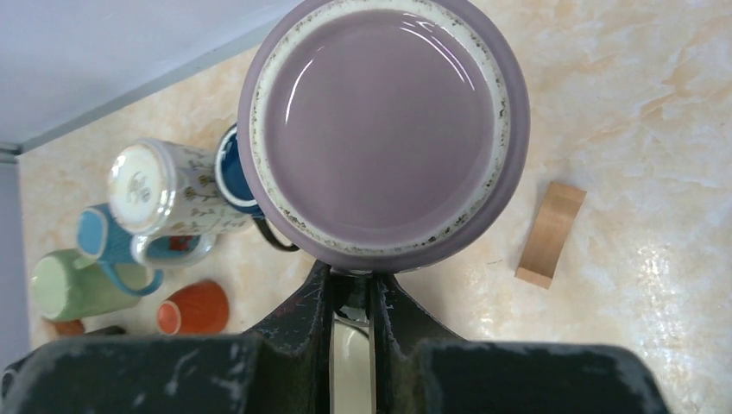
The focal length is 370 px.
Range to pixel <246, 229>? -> Roughly 41.8 cm.
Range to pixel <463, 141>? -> Roughly 9.8 cm.
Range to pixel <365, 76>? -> Roughly 10.2 cm.
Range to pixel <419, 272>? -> Roughly 33.4 cm.
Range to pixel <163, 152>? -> Roughly 31.3 cm.
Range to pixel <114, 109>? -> Roughly 53.1 cm.
